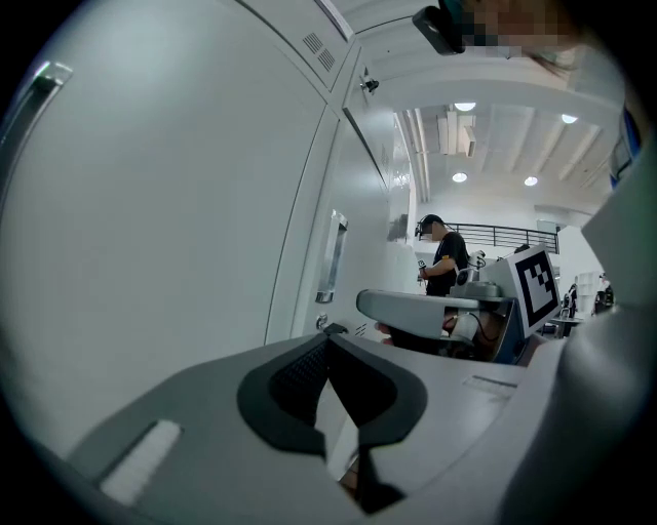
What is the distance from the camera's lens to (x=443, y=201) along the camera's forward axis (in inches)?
208.42

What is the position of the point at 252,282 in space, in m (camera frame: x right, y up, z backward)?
(-0.061, -0.017, -0.116)

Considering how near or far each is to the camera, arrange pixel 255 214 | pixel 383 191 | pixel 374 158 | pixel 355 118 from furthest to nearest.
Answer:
pixel 383 191 → pixel 374 158 → pixel 355 118 → pixel 255 214

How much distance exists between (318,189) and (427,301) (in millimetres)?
155

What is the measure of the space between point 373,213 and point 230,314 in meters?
0.299

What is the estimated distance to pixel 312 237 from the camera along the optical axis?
6.63 inches

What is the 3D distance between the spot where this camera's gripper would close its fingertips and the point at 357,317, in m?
0.197

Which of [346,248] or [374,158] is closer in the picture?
[346,248]

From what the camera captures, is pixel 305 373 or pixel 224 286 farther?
pixel 224 286

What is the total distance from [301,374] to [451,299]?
0.114 metres

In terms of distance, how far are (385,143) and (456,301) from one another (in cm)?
46.1

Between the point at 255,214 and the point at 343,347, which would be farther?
the point at 255,214

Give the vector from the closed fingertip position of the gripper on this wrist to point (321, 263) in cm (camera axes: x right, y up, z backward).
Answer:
(-1.6, 5.1, -7.2)

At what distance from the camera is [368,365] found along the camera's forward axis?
63 millimetres

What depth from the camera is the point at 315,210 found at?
16.9cm

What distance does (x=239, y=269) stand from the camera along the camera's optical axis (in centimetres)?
10.6

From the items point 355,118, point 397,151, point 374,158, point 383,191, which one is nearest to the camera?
point 355,118

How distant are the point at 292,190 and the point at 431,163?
21.857 feet

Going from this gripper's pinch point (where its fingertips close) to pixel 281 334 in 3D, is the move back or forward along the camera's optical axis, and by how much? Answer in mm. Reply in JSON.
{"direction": "forward", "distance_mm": 34}

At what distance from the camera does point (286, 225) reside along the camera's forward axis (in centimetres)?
13.8

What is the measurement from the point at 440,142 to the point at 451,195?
235.5 centimetres

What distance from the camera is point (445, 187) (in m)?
5.147

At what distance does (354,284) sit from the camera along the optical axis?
0.263 metres

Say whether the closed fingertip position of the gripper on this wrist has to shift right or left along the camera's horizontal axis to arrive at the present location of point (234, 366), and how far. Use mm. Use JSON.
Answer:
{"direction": "left", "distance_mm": 51}

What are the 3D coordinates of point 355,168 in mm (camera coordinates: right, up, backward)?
(44, 153, -233)

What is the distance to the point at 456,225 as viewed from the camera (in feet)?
16.318

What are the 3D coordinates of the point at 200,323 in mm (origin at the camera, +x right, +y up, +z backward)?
(-87, -43, -84)
